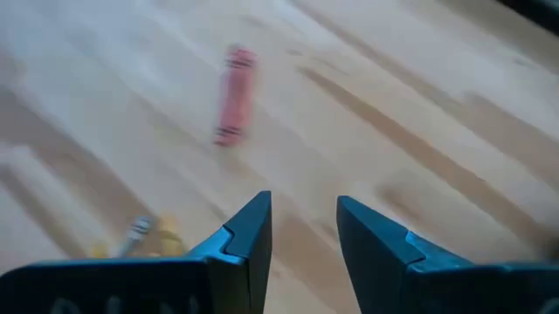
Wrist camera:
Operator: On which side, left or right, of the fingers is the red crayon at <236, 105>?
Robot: left
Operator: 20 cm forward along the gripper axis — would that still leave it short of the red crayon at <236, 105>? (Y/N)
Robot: N
